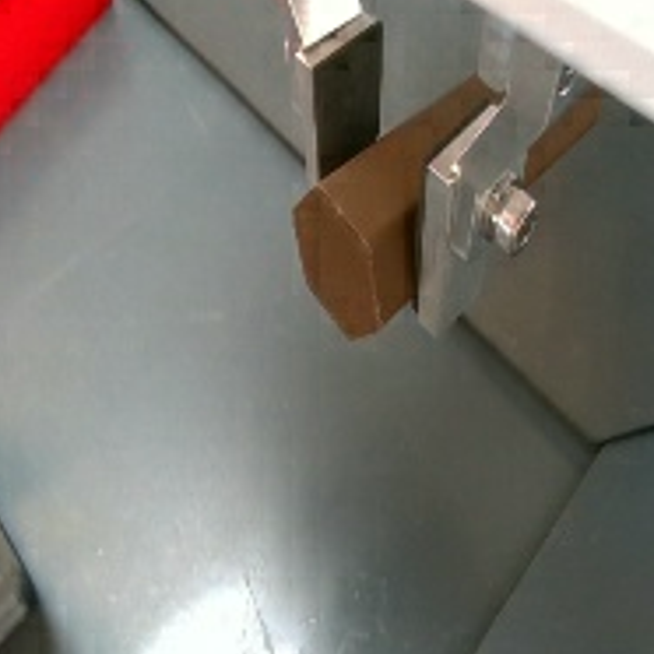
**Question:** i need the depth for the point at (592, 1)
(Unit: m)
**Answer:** 0.066 metres

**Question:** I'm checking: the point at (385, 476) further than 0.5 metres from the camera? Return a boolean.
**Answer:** false

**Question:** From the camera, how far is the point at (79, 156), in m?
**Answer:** 0.344 metres

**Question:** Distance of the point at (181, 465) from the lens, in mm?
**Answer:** 251 millimetres

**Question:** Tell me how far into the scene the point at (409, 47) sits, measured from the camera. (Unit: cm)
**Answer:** 28.9 centimetres

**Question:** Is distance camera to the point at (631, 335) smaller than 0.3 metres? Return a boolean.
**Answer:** true

